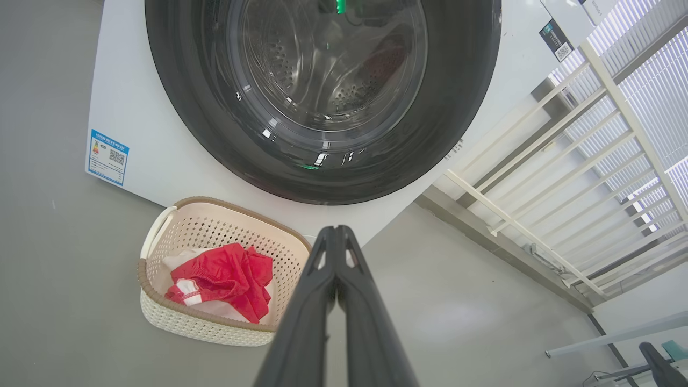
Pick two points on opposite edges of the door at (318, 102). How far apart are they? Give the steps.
True size ≈ 46.7 cm
Endpoints: (171, 102), (481, 102)
Apparent size = 481 - 171 = 310 px
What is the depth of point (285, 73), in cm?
44.4
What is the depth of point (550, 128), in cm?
140.2
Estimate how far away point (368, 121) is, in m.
0.47
